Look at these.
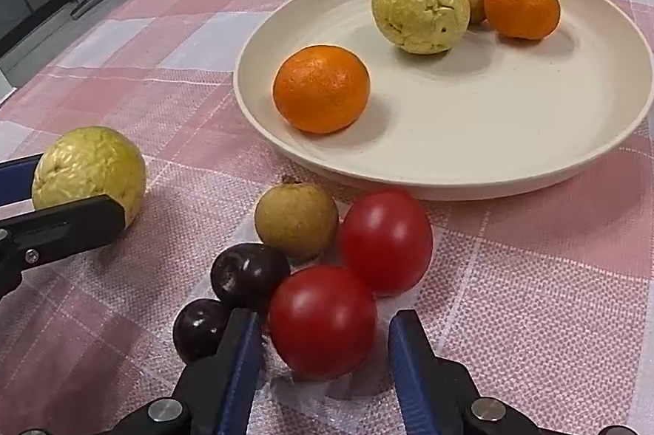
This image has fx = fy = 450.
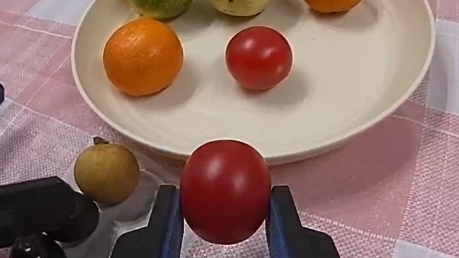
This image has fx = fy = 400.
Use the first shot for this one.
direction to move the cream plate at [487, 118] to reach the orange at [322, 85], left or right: left
